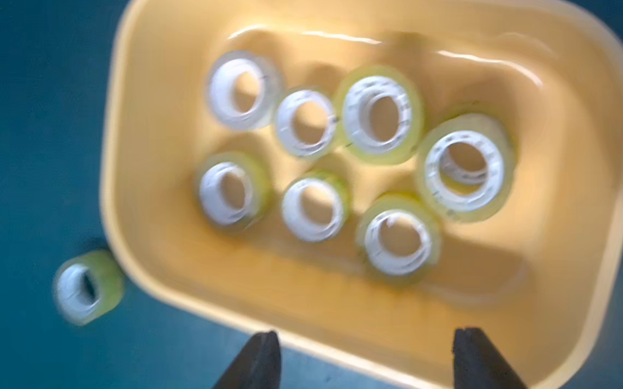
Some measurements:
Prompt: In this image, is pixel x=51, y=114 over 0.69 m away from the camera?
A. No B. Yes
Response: A

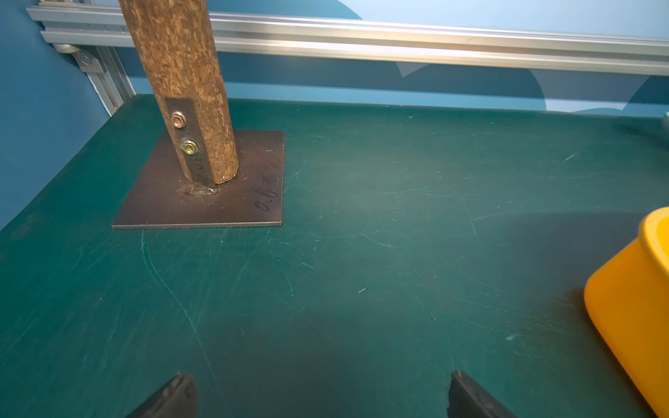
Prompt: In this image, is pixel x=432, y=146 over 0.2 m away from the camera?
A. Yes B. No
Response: A

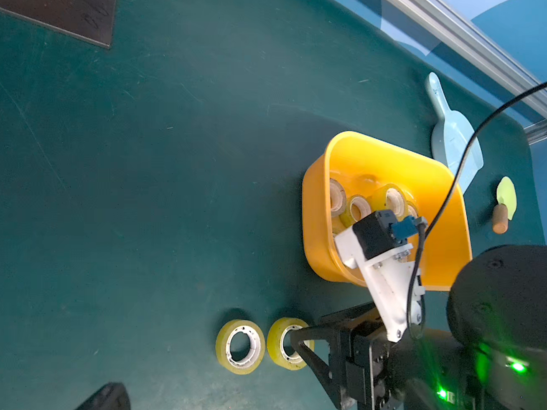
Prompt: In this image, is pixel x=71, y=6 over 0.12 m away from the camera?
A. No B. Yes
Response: B

